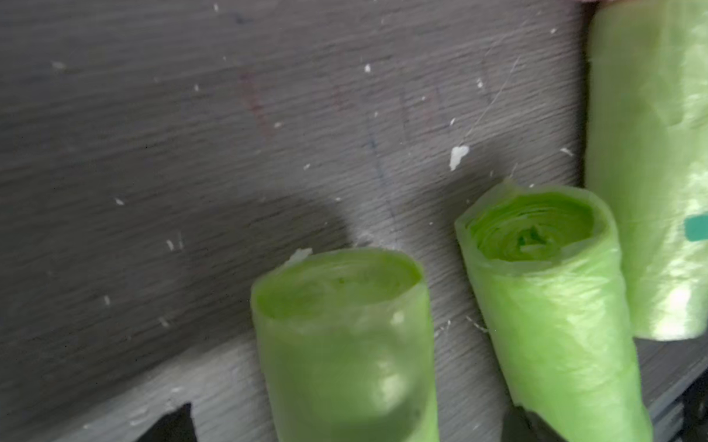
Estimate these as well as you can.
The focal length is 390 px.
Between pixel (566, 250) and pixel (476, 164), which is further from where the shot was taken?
pixel (476, 164)
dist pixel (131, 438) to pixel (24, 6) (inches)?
4.3 inches
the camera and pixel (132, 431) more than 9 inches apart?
no
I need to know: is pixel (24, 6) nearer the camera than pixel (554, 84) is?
yes
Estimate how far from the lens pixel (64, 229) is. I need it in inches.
3.8 inches
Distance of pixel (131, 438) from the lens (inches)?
4.5 inches
